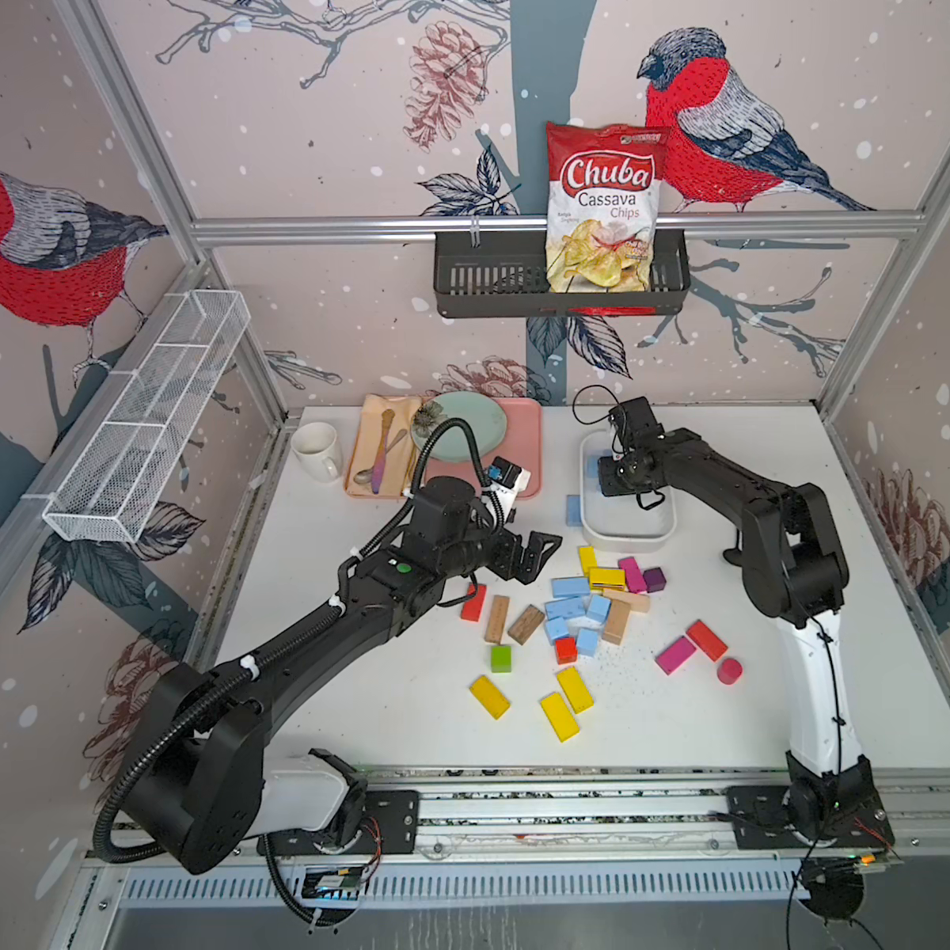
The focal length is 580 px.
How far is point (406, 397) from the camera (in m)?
1.233
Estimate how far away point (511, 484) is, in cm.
72.2
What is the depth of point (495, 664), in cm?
86.5
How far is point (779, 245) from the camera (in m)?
1.007
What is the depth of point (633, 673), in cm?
87.1
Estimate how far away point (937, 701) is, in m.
0.853
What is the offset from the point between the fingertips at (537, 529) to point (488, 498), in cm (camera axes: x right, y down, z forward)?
-6.4, -5.2, -11.6
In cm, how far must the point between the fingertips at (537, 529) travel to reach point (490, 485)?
15.1
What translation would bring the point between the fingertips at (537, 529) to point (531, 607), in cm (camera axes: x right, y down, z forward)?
-0.7, 14.1, 11.4
